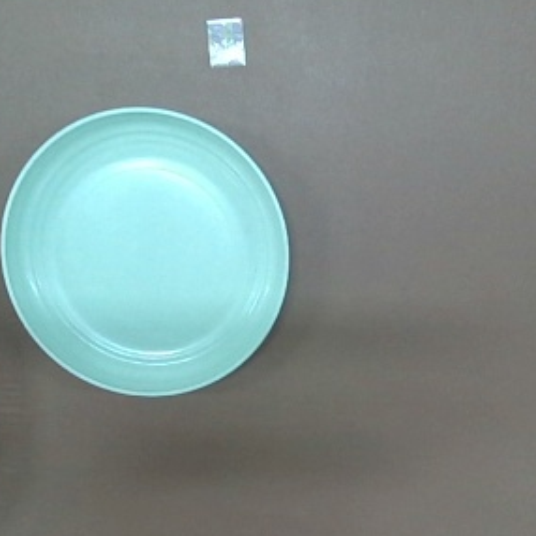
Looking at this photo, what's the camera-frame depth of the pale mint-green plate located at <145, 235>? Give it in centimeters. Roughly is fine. About 52cm.
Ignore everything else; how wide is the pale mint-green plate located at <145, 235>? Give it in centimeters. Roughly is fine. About 20cm.
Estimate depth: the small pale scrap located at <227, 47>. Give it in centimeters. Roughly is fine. About 49cm.
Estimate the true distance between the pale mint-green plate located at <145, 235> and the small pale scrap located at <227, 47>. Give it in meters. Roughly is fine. About 0.14m.
